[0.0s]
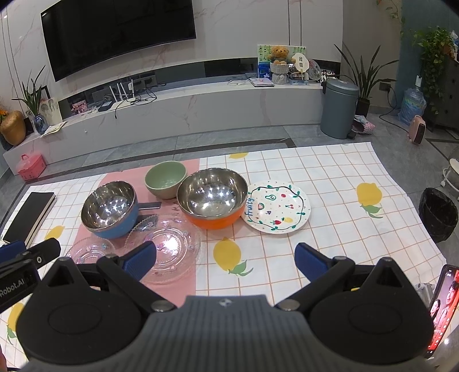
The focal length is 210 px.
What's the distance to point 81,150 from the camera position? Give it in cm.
Estimated at 146.6 cm.
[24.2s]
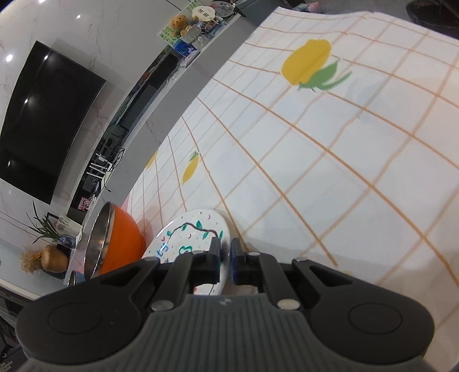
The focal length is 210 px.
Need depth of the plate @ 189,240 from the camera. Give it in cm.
Around 18.9 cm.
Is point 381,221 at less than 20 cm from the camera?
yes
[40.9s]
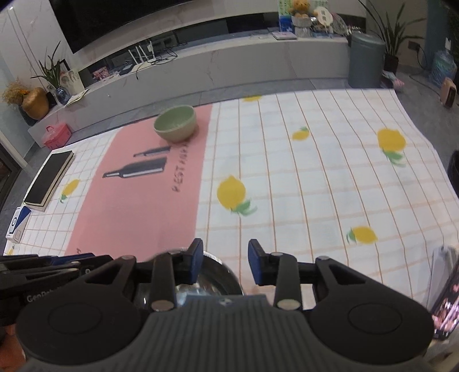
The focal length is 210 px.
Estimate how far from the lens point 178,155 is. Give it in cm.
43.4 cm, roughly.
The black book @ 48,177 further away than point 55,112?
no
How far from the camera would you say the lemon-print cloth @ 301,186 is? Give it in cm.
33.1 cm from the camera.
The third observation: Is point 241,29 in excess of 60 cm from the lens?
yes
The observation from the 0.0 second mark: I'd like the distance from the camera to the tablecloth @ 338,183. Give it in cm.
46.3 cm or so.
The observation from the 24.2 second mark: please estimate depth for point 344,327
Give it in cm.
It's roughly 4.2 cm from the lens.
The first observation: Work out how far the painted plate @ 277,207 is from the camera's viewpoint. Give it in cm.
About 42.3 cm from the camera.
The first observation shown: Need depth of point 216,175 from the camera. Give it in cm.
Its depth is about 41.6 cm.
